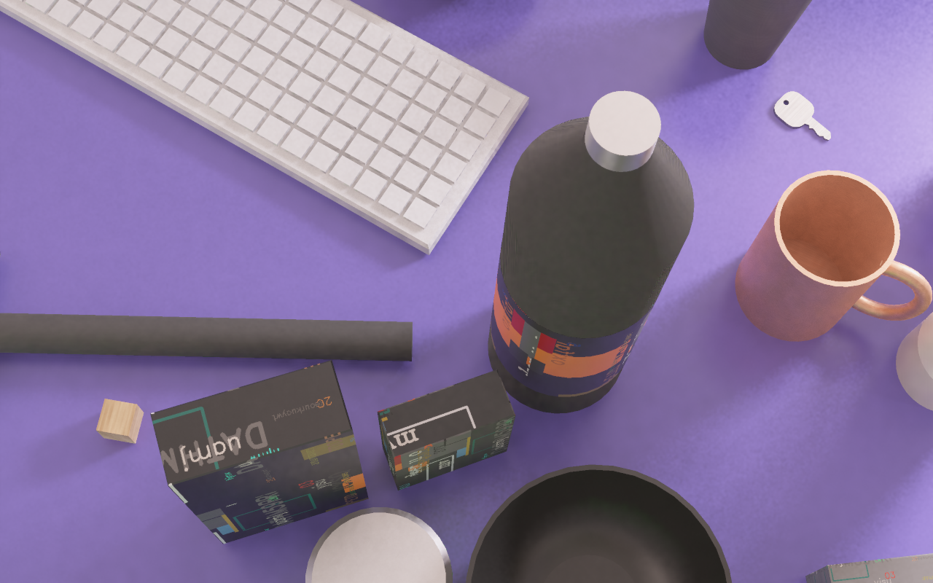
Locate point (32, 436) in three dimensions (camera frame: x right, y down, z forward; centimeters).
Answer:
(-26.8, 9.0, 80.4)

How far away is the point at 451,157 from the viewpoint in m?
0.86

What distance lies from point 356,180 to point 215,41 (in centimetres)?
14.1

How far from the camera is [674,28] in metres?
0.92

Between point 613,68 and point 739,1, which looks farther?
point 613,68

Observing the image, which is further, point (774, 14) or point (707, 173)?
point (707, 173)

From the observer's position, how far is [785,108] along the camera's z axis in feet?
2.93

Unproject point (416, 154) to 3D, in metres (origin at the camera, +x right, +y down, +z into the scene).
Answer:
(-0.033, -0.091, 0.858)

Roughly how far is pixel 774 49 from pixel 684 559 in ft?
1.16

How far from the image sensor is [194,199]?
861 mm

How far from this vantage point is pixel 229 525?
74.2 cm

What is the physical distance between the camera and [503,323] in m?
0.73

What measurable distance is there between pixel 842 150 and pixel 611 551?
321mm

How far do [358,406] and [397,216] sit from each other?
12.6 centimetres

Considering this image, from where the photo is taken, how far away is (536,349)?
2.334 feet

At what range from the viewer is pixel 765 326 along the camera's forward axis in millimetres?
831
